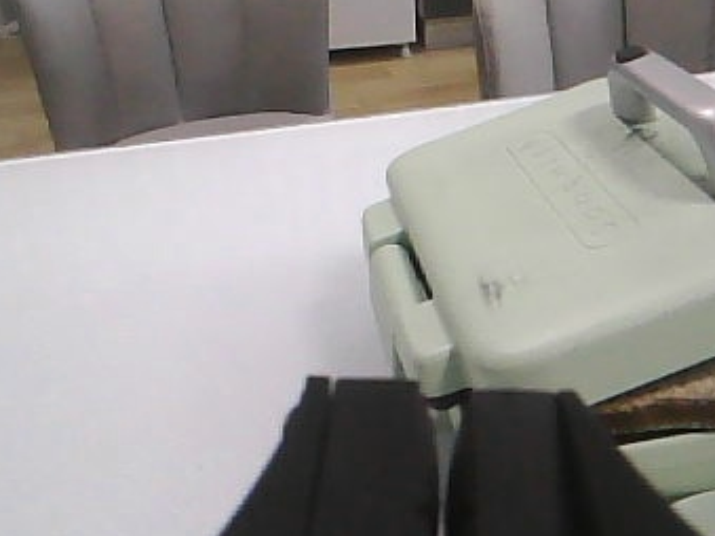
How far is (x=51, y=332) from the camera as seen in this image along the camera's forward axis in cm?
65.1

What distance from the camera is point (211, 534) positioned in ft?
1.583

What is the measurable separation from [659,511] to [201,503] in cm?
44.0

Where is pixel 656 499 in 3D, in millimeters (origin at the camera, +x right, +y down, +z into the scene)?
(26, 20, 88)

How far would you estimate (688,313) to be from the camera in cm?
39.8

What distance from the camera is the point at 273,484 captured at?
95 millimetres

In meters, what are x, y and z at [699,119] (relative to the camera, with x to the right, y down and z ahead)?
(0.149, -0.065, 0.438)

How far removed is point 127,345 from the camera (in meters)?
0.630

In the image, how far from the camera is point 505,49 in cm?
130.4

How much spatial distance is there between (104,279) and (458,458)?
62.2 centimetres

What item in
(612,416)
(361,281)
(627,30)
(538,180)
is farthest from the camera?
(627,30)

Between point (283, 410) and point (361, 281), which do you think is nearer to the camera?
point (283, 410)

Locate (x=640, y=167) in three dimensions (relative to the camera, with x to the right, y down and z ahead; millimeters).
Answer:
(137, -48, 489)

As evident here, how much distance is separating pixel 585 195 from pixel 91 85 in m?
1.274

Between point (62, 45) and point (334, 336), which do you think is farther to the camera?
point (62, 45)

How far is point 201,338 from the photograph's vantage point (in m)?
0.630

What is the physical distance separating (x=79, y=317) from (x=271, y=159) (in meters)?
0.250

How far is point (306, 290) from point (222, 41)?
114.3 cm

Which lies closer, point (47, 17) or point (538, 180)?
point (538, 180)

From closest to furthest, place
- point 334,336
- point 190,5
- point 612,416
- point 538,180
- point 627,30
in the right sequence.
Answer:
1. point 612,416
2. point 538,180
3. point 334,336
4. point 627,30
5. point 190,5

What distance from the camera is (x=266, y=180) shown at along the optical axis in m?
0.822

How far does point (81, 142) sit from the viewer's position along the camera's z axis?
1.638 m

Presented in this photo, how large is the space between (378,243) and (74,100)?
1.162 meters
